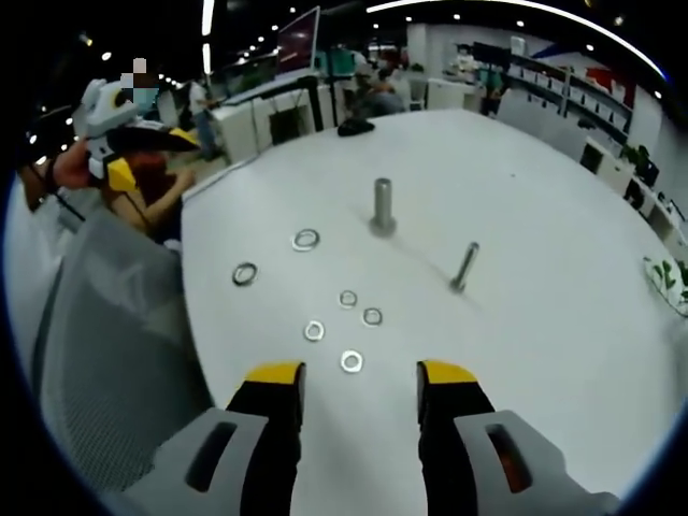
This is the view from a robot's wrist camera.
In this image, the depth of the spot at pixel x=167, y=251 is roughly 28.2 centimetres.
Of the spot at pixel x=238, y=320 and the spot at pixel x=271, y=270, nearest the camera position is the spot at pixel x=238, y=320.
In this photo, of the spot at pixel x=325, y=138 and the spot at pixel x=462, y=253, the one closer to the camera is the spot at pixel x=462, y=253.
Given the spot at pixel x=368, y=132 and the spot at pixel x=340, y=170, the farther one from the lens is the spot at pixel x=368, y=132.
